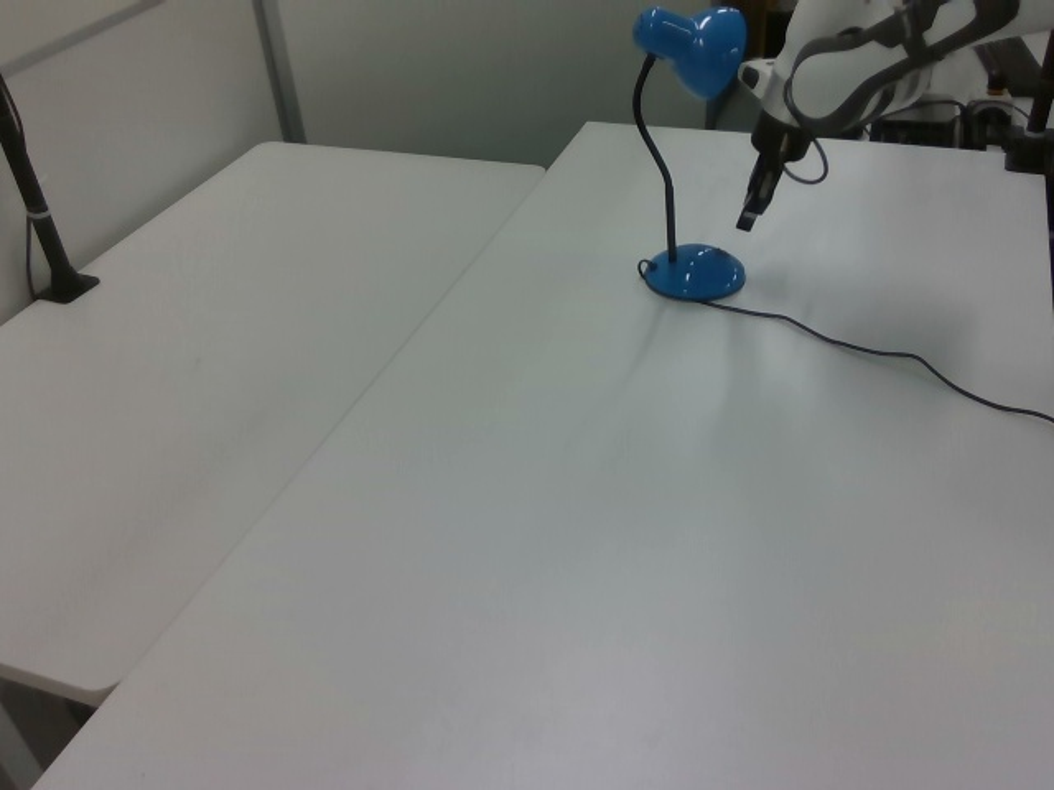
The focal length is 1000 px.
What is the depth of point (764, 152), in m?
1.279
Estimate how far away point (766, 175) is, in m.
1.295
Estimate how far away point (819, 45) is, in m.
1.087
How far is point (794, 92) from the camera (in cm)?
110.7
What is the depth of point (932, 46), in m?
0.996
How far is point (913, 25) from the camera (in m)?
1.001
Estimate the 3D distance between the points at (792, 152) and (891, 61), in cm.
24.8
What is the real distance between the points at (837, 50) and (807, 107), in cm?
6.5
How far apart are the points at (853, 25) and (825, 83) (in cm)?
12.3
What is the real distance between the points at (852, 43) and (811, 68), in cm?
4.9
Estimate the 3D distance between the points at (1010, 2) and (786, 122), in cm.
32.3
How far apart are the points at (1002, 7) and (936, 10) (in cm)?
6.0
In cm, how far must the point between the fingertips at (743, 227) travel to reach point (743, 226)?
1.8
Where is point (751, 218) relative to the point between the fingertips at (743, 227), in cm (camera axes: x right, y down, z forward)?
0.5, -0.9, -2.9
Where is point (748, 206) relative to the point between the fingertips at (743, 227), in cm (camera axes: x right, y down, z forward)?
-0.9, -1.7, -7.0
